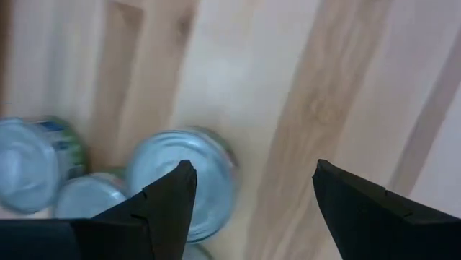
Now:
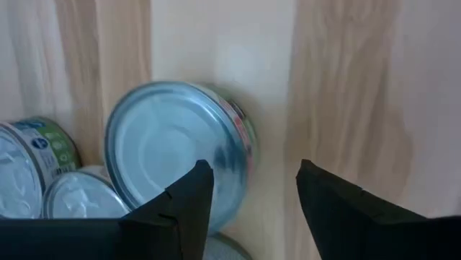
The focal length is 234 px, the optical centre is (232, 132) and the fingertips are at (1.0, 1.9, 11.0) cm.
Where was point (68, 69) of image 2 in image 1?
[98, 88]
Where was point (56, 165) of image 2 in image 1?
[70, 166]
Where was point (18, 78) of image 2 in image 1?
[47, 81]
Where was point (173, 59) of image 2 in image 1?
[193, 107]
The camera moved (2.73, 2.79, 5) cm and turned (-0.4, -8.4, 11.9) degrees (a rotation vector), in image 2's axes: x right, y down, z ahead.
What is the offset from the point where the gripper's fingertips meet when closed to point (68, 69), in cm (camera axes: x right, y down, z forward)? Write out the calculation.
Match in image 1: (98, 88)
Lens distortion: small
Without the rotation = (98, 88) rotated by (0.4, 8.4, -11.9) degrees = (134, 113)
Disparity in x = 134 - 68 = 66 px
Pixels from centre = 134 - 232 = -98 px
Depth = (focal length * move right - pixels from centre * move ahead) / disparity = (234 * 2.73 - (-98) * 5) / 66 = (638.82 - (-490)) / 66 = 1128.82 / 66 = 17.1 cm
Right of the camera ~ -12.2 cm
Down from the camera ~ -4.7 cm
From the fingertips = (right, down, depth) - fingertips = (-12.2, -4.7, 17.1) - (1.0, 1.9, 11.0) = (-13.2, -6.6, 6.1) cm
Between the fingers? no
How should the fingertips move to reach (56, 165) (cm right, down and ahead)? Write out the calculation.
Match in image 1: (70, 166)
Lens distortion: small
Without the rotation = (70, 166) rotated by (0.4, 8.4, -11.9) degrees = (125, 188)
Disparity in x = 125 - 56 = 69 px
Pixels from centre = 125 - 232 = -107 px
Depth = (focal length * move right - pixels from centre * move ahead) / disparity = (234 * 2.73 - (-107) * 5) / 69 = (638.82 - (-535)) / 69 = 1173.82 / 69 = 17.0 cm
Right of the camera ~ -13.0 cm
Down from the camera ~ 2.4 cm
From the fingertips = (right, down, depth) - fingertips = (-13.0, 2.4, 17.0) - (1.0, 1.9, 11.0) = (-14.0, 0.5, 6.0) cm
Between the fingers? no
